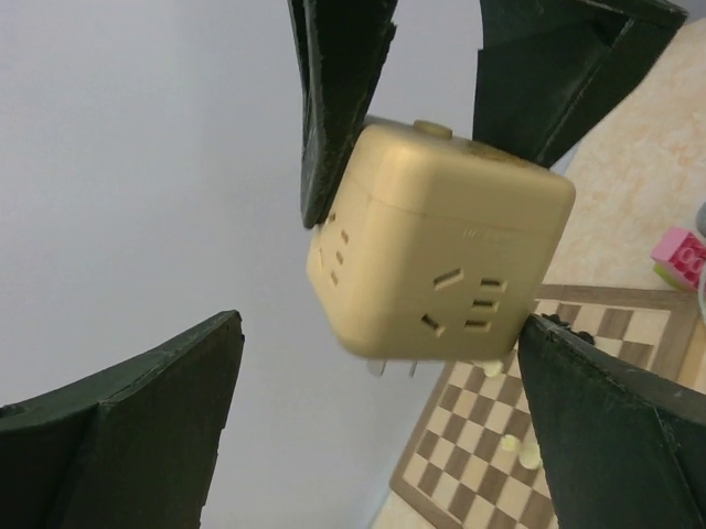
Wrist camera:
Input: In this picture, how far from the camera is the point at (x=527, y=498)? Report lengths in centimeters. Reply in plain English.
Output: In camera coordinates, the point at (x=527, y=498) has a depth of 41.4 cm.
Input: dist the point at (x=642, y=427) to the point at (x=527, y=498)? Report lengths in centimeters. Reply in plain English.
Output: distance from the point at (x=642, y=427) to the point at (x=527, y=498) is roughly 39.9 cm
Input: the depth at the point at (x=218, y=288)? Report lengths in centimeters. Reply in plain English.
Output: The point at (x=218, y=288) sits 54.8 cm from the camera.
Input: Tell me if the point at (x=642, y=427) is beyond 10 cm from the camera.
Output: No
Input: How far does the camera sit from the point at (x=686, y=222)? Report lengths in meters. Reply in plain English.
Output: The camera is separated from the point at (x=686, y=222) by 0.458 m.
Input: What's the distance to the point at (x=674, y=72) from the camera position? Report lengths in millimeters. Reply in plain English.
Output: From where the picture was taken, the point at (x=674, y=72) is about 589 mm away.
